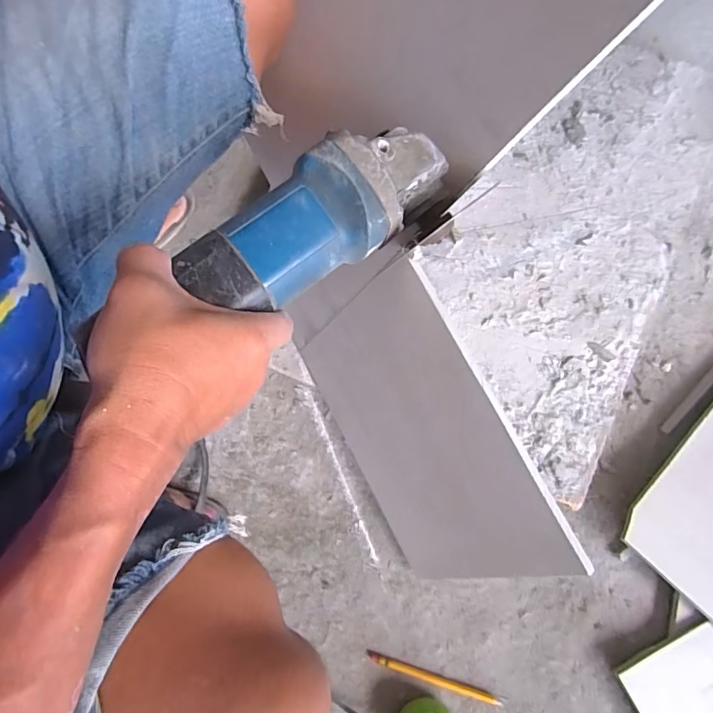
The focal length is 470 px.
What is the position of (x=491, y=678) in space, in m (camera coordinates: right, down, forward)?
(0.143, 0.345, 0.504)

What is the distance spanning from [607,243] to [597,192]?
67mm

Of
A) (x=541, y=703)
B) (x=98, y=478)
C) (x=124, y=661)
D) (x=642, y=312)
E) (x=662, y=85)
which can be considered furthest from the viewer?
(x=662, y=85)

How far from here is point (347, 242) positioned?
29.9 centimetres

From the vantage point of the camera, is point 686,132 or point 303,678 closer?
point 303,678

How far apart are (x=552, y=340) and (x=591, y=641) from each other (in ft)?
1.08

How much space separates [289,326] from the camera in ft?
0.99

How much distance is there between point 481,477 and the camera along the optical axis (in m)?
0.40

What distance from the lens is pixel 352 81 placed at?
0.39m

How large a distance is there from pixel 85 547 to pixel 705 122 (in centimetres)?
79.5

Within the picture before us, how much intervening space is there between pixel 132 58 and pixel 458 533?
458 millimetres

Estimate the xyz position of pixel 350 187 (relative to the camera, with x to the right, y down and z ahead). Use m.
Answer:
(-0.004, -0.101, 0.286)

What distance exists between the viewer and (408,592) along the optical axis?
521 mm

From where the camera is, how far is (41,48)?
31.0 cm

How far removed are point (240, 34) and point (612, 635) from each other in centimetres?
66.3

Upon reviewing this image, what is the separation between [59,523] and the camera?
200mm

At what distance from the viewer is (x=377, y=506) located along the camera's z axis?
53.8 cm

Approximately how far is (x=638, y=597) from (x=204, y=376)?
1.779 ft

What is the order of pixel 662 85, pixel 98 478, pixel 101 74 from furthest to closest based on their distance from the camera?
1. pixel 662 85
2. pixel 101 74
3. pixel 98 478

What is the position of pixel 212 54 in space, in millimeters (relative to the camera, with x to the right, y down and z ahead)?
(-103, -215, 339)

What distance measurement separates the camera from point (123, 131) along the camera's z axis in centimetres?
34.2

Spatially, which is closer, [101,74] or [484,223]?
[101,74]
